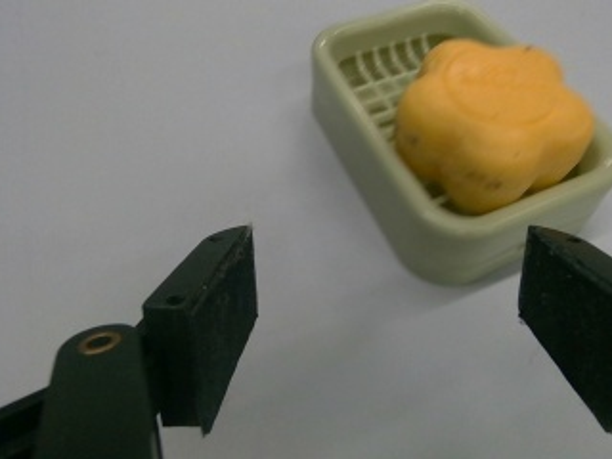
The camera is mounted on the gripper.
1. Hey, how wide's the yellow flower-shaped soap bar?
About 2.5 inches, judging by the image.
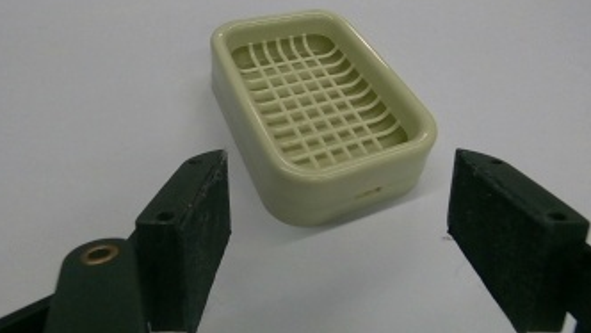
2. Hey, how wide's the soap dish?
About 3.5 inches, judging by the image.
